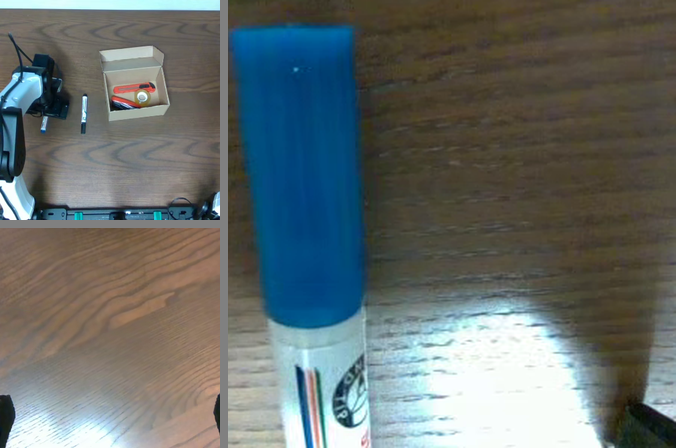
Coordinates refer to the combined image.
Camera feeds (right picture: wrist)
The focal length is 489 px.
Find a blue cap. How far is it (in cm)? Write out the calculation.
Pixel: (303, 186)
Edges: (291, 26), (308, 327)
Size in pixels = √((308 − 291)² + (327 − 26)²) = 301 px
Real size ≈ 3.7 cm
Distance from the camera = focal length × real size / size in pixels = 489 × 3.7 / 301 = 6.0 cm
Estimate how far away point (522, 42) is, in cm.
6.2
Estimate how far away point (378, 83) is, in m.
0.065
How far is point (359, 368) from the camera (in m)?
0.074
